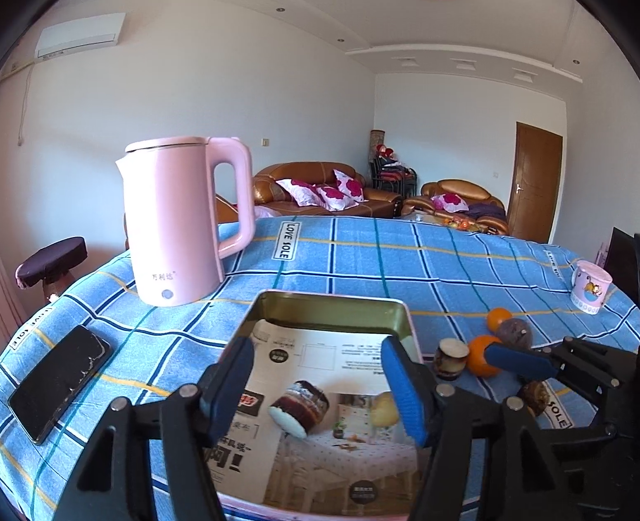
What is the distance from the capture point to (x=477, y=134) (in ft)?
10.314

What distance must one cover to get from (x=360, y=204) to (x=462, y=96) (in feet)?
9.370

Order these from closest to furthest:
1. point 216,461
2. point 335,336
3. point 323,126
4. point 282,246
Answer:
1. point 216,461
2. point 335,336
3. point 282,246
4. point 323,126

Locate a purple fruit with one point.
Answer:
(516, 332)

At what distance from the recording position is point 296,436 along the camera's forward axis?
0.466ft

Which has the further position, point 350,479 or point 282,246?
point 282,246

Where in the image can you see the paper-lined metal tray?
(332, 297)

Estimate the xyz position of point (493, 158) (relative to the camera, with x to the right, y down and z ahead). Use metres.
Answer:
(2.778, -1.680, 3.121)

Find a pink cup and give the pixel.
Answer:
(590, 287)

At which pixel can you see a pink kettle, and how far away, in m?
(183, 221), 0.275 m

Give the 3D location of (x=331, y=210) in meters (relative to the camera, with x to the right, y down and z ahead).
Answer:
(0.109, -0.493, 2.440)

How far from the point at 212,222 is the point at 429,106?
14.919ft

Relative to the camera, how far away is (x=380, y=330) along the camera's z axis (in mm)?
257

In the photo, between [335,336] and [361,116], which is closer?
[335,336]

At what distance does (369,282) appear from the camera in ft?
1.180

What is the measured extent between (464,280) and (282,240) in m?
0.313

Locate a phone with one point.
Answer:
(59, 386)

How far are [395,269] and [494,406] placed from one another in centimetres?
33.2

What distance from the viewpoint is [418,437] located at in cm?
5.8

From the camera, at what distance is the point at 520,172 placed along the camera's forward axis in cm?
290.6

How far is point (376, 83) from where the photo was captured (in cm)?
382.7

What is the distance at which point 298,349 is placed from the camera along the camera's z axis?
23.7cm
